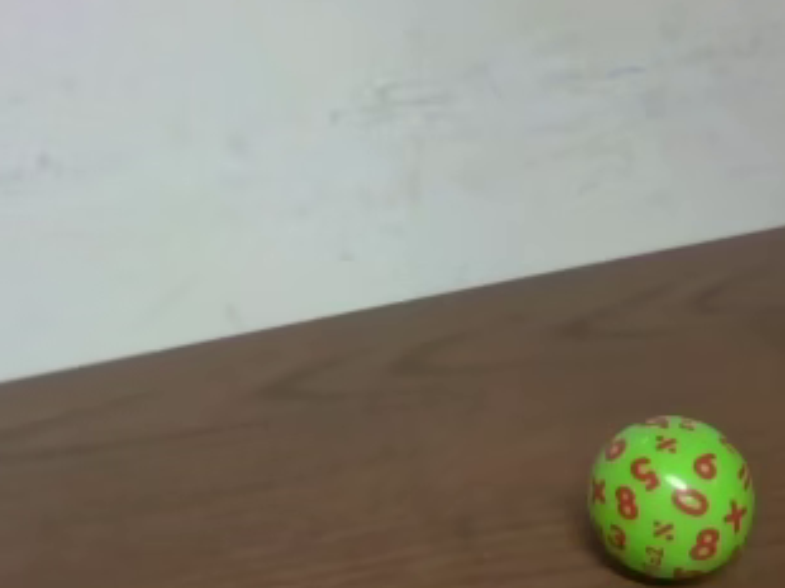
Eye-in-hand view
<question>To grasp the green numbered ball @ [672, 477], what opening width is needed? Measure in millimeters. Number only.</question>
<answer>63</answer>
